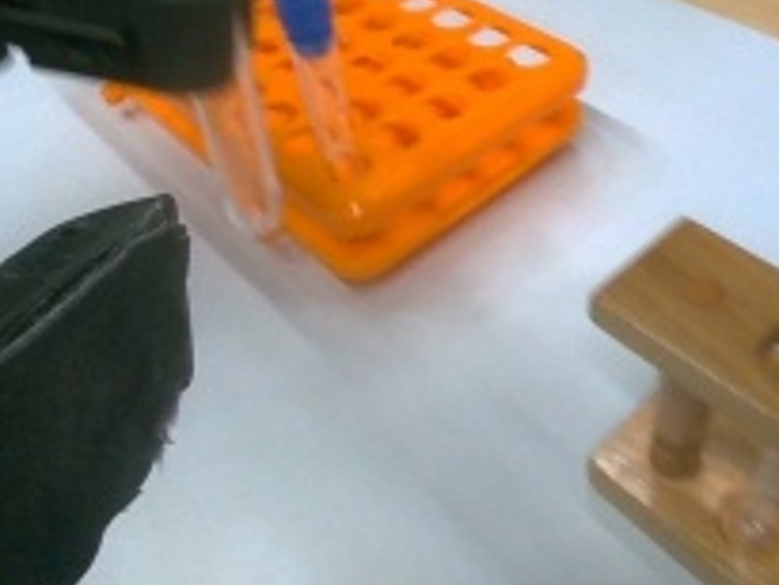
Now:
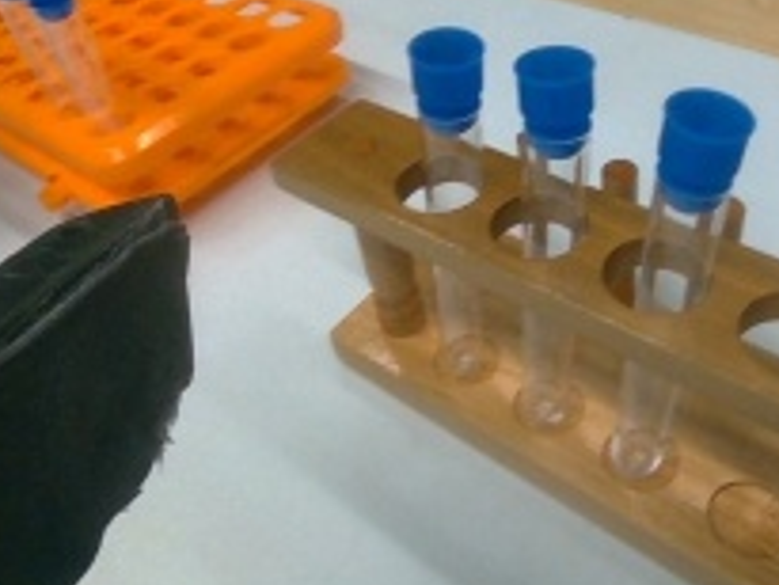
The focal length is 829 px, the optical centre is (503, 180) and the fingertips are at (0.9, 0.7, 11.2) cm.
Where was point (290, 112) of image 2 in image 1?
[521, 159]
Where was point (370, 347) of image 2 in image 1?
[629, 478]
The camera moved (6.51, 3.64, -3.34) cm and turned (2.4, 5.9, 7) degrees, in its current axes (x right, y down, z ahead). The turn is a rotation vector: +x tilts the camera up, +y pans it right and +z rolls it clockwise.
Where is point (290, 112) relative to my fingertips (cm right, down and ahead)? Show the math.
Match in image 1: (521, 159)
Lens distortion: small
Without the rotation = (521, 159) rotated by (-2.4, -5.9, -7) degrees = (435, 197)
Shift in x = 435 - 290 = 145 px
Pixels from centre = 435 - 503 = -68 px
Depth = (focal length * move right - pixels from centre * move ahead) / shift = (829 * 6.51 - (-68) * (-3.34)) / 145 = (5396.79 - 227.12) / 145 = 5169.67 / 145 = 35.7 cm
Right of the camera = (x - centre x) * depth / focal length = (290 - 503) * 35.7 / 829 = -9.2 cm
Down from the camera = (y - centre y) * depth / focal length = (112 - 180) * 35.7 / 829 = -2.9 cm
From the fingertips = (right, down, depth) - fingertips = (-9.2, -2.9, 35.7) - (0.9, 0.7, 11.2) = (-10.1, -3.6, 24.5) cm
If I closed now, would that point be between the fingertips? no
